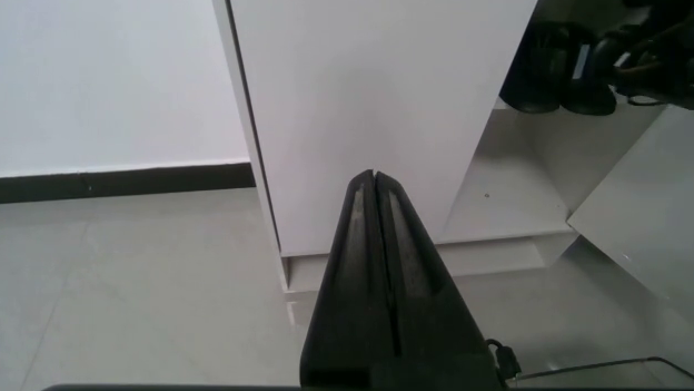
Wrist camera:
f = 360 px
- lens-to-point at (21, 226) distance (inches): 23.3
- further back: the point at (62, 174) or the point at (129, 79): point at (62, 174)
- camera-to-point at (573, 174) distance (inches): 20.2
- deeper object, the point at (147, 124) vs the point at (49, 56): point at (147, 124)
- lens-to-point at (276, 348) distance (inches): 19.8
